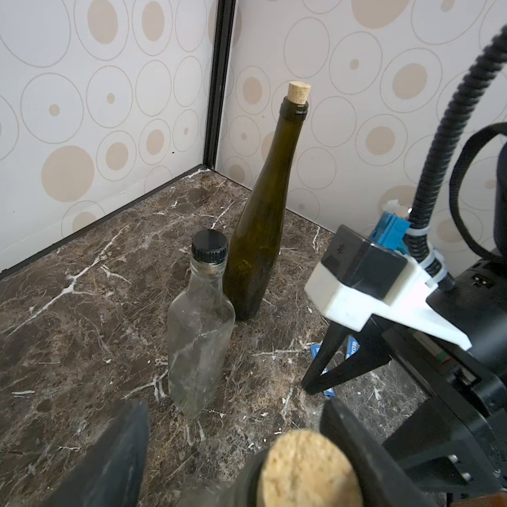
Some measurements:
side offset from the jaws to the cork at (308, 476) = Right by 1.7 cm.
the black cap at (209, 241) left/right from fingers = Left by 1.8 cm.
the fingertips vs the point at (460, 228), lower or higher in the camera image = Lower.
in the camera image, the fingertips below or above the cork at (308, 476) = Above.
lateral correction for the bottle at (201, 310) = Left.
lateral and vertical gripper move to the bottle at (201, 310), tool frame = Left by 2.9 cm, then down by 7.0 cm.
